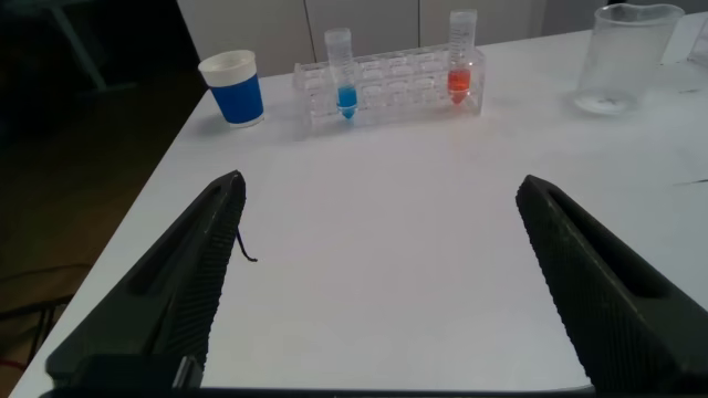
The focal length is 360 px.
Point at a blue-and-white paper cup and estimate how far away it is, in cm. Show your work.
Position in the image: (227, 70)
Opposite edges: (225, 52), (237, 126)
Apparent size = √((237 − 225)² + (126 − 52)²) = 75 px
Real size ≈ 10.6 cm
Distance = focal length × real size ÷ apparent size = 360 × 10.6 ÷ 75 = 50.9 cm
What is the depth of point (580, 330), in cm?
8.3
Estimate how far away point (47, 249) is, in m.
1.601
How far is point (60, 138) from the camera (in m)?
2.427
